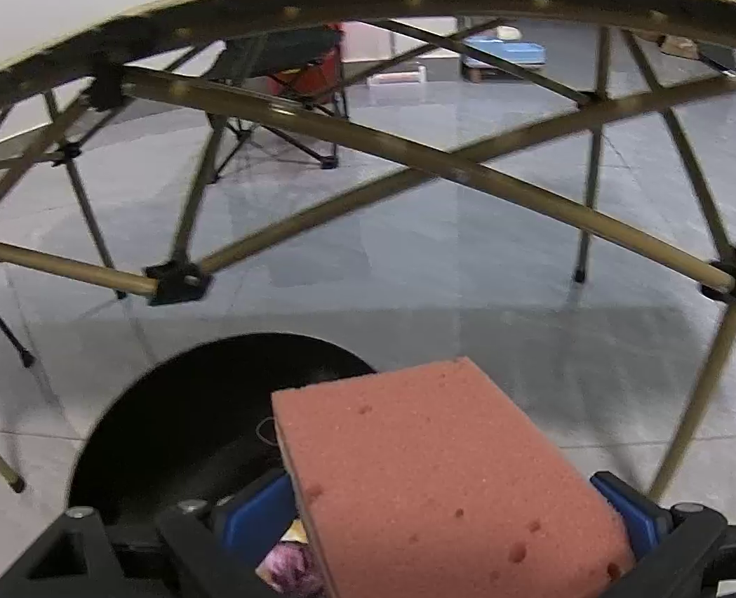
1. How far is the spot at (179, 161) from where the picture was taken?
About 145.7 centimetres.
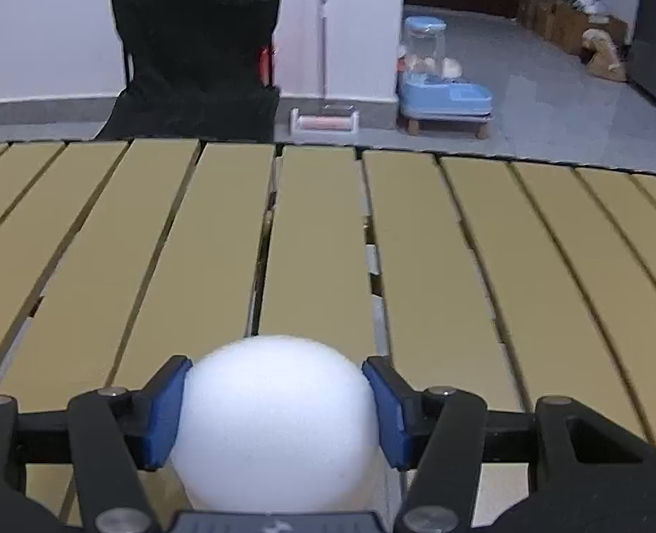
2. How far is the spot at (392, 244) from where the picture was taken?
About 30.3 centimetres.
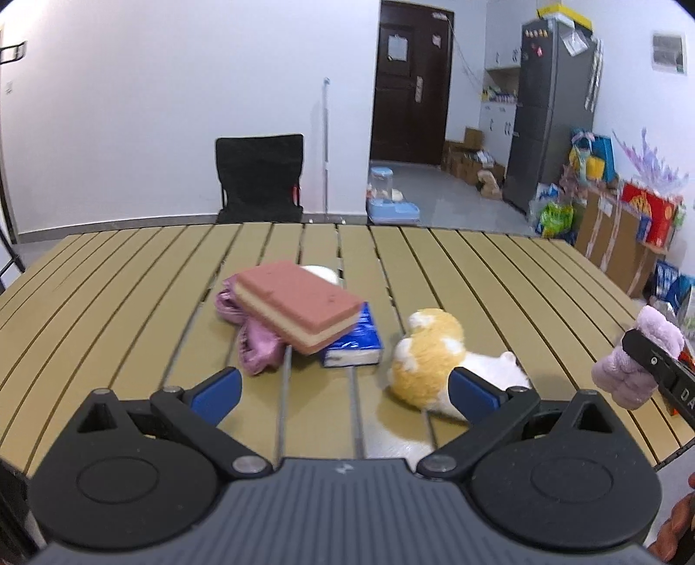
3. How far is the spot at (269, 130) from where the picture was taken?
About 155.1 centimetres.
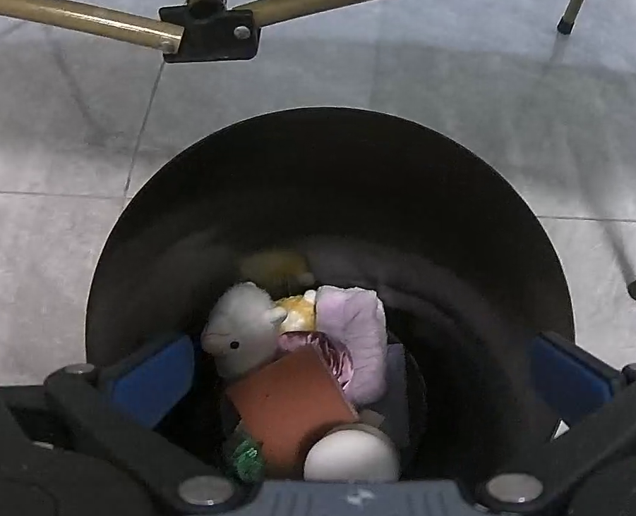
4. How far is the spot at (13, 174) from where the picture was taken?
About 57.6 centimetres.
